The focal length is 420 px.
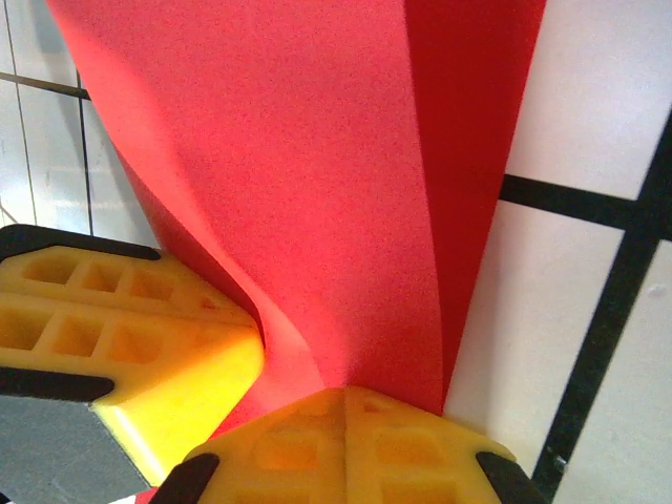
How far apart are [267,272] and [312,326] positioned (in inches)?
0.68

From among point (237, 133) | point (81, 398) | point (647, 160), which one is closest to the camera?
point (647, 160)

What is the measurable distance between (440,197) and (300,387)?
2.41 inches

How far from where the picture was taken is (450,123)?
6.4cm

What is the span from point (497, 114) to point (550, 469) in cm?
5.6

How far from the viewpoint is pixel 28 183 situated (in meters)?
0.255

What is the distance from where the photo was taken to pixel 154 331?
0.094 m

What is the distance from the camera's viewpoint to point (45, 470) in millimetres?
86

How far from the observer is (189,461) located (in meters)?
0.063

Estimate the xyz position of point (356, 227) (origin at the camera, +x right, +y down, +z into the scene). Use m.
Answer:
(0.004, -0.006, 0.080)

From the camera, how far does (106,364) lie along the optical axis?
8.3cm

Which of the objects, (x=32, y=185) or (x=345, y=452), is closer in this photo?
(x=345, y=452)

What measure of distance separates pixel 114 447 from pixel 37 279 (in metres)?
0.045

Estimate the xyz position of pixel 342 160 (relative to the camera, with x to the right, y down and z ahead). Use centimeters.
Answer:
(0.1, -1.8, 7.9)

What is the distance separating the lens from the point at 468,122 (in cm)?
6.3

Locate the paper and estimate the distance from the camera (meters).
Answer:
(316, 158), 0.084 meters

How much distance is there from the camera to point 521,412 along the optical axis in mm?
67
